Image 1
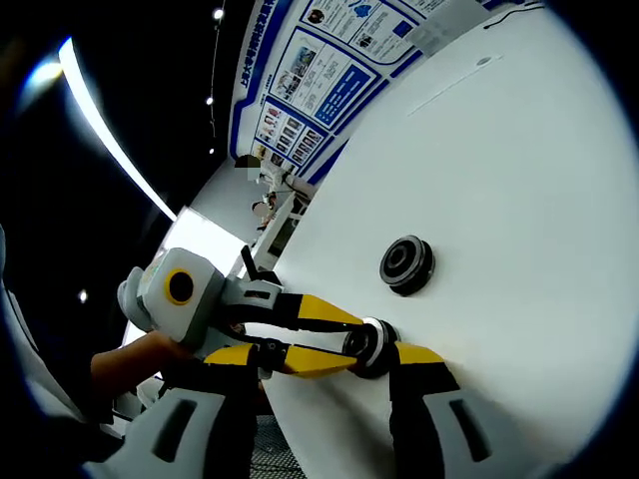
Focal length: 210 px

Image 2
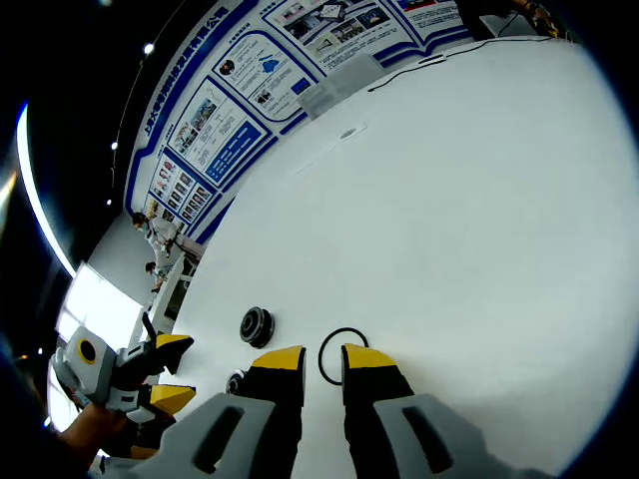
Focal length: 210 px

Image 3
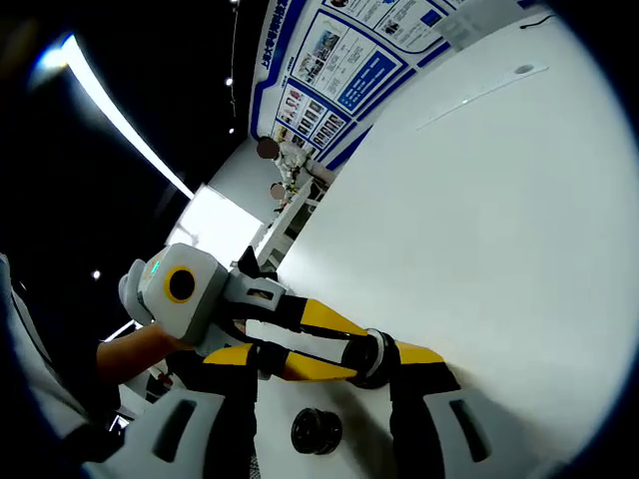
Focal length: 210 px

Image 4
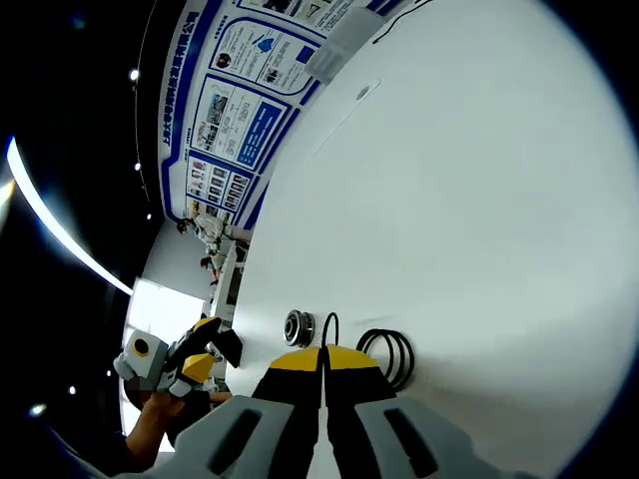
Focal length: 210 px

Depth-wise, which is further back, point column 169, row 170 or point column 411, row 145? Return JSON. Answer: {"answer": "point column 169, row 170"}
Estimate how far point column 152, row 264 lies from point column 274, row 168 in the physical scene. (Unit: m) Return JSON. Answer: {"answer_m": 3.2}
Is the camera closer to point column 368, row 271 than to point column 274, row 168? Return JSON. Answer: {"answer": true}
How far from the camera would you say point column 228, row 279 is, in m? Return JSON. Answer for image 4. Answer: {"answer_m": 1.9}
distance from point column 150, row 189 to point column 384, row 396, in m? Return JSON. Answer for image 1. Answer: {"answer_m": 3.2}
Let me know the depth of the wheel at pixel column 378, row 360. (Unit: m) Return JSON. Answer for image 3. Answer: {"answer_m": 0.1}
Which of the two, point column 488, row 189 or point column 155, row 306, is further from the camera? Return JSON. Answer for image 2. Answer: {"answer": "point column 155, row 306"}
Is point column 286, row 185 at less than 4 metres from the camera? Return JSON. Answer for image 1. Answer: {"answer": true}
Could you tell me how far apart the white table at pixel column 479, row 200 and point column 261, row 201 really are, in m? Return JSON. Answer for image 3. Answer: {"answer_m": 4.3}
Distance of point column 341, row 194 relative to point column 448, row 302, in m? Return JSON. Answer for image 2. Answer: {"answer_m": 0.2}
